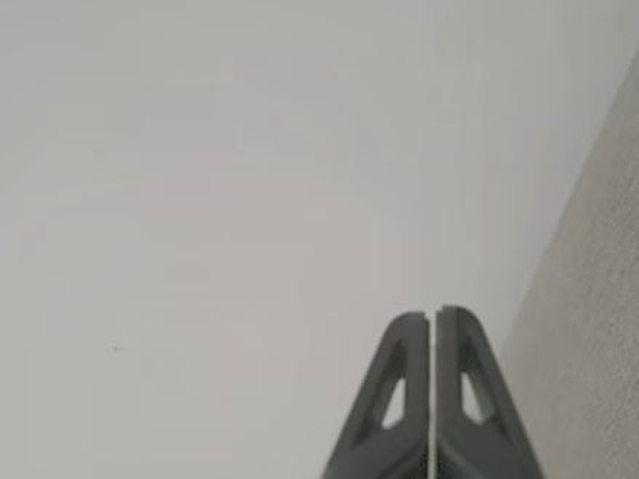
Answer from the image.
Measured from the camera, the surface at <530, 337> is 42.0 cm away.
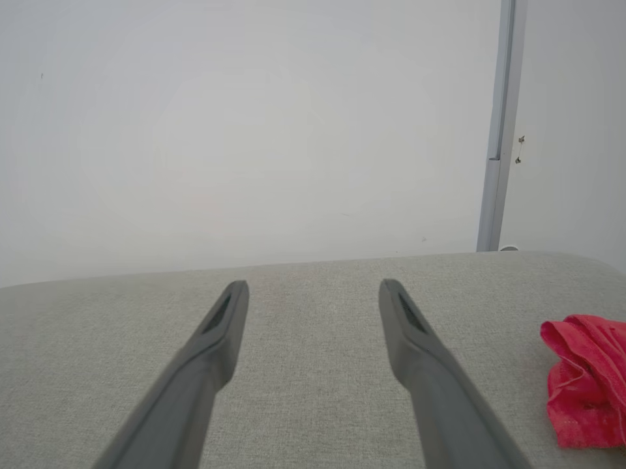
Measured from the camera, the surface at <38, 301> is 46.8 cm away.
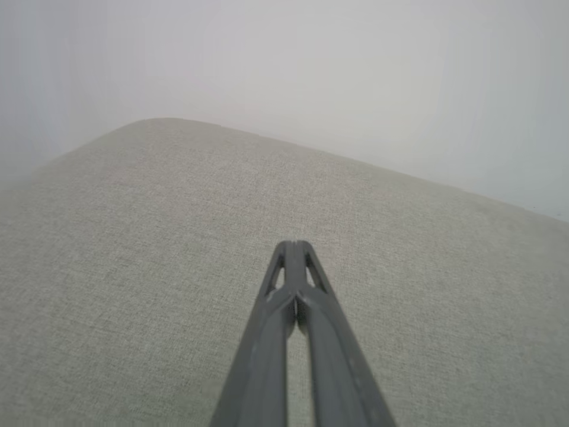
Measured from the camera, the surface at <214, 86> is 64.4 cm away.
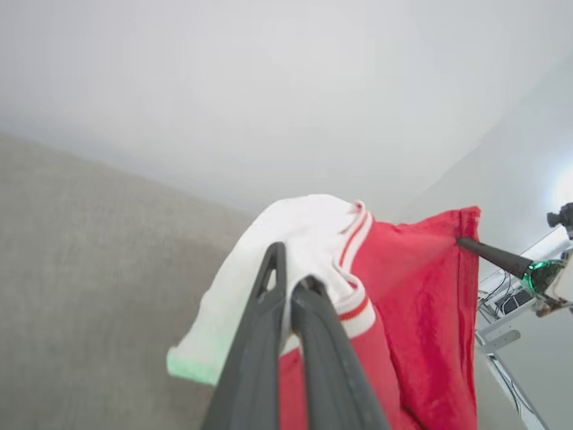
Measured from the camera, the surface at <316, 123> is 53.5 cm away.
